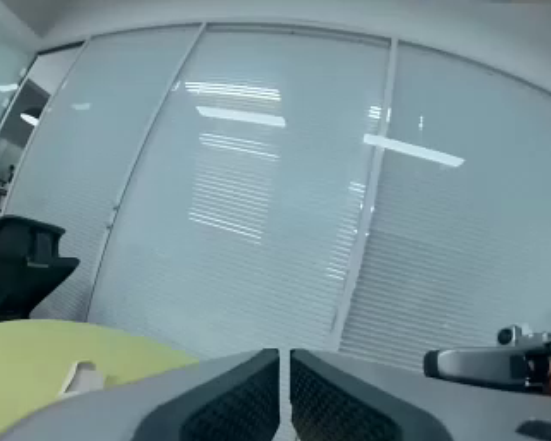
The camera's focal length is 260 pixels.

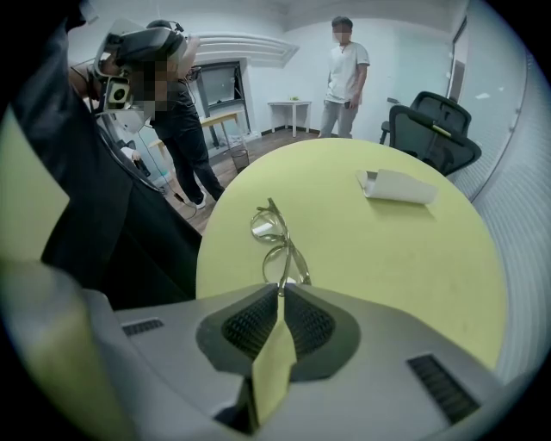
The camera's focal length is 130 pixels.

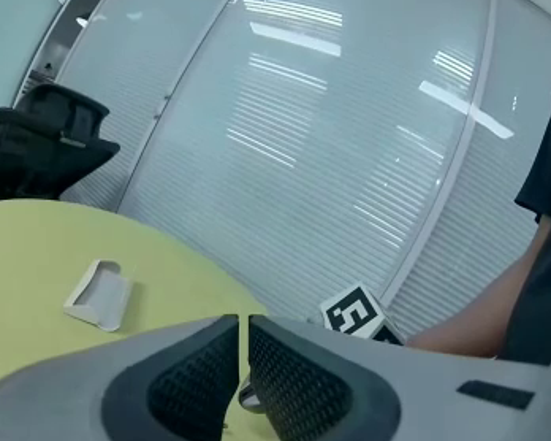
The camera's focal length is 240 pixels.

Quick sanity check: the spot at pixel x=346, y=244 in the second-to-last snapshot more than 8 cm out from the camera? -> yes
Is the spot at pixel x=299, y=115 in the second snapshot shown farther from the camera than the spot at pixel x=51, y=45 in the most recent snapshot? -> yes
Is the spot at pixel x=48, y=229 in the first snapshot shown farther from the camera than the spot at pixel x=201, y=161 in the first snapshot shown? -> no
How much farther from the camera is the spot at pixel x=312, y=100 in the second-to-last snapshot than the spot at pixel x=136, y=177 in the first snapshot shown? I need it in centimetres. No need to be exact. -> 102 cm
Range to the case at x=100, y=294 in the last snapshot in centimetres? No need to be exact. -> 35 cm
